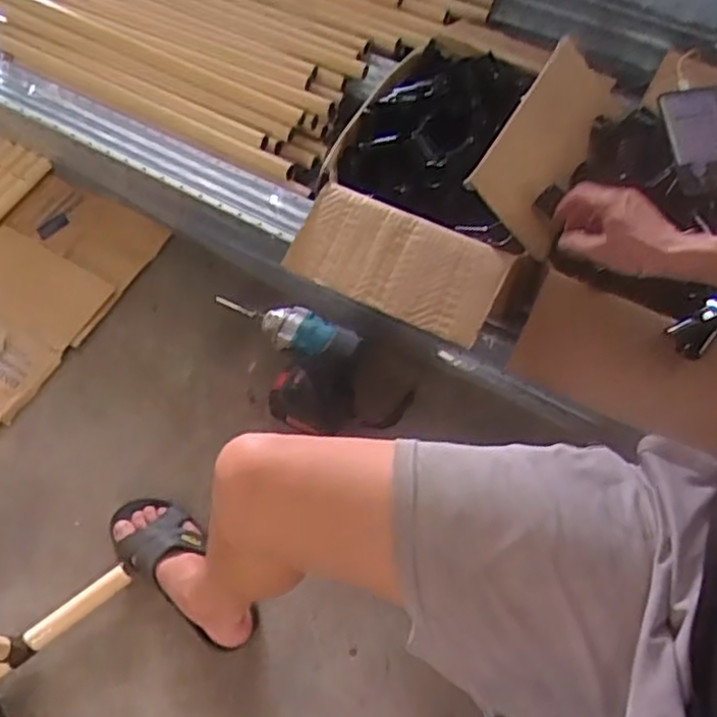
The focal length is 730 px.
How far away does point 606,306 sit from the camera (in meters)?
0.84

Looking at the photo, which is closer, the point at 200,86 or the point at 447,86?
the point at 447,86

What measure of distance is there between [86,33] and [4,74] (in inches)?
6.43

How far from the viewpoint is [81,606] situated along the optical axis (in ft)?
3.08

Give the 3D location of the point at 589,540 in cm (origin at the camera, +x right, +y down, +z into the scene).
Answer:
(16.2, 12.7, 50.9)

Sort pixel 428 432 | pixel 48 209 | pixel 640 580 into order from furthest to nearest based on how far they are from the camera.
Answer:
1. pixel 48 209
2. pixel 428 432
3. pixel 640 580

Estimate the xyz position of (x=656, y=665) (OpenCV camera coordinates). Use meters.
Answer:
(0.191, 0.197, 0.467)

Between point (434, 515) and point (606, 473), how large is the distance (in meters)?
0.14

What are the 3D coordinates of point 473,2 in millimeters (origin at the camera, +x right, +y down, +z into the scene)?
(200, -620, 1267)

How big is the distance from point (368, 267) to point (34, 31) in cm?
74.6

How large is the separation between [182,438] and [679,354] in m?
0.69

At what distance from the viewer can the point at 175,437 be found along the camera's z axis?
109.0 centimetres

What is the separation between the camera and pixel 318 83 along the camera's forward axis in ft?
3.80

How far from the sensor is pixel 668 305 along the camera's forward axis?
82.4 centimetres

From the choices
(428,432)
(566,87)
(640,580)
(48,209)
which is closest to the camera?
(640,580)

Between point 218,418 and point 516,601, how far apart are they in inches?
27.20

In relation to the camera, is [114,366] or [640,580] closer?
[640,580]

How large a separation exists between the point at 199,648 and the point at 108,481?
0.893 ft

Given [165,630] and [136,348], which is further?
[136,348]

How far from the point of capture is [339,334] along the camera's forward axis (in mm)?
866

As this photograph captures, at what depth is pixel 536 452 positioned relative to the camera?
1.822ft

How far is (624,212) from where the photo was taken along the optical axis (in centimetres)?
67.5

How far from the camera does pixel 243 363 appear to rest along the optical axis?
112.0 cm
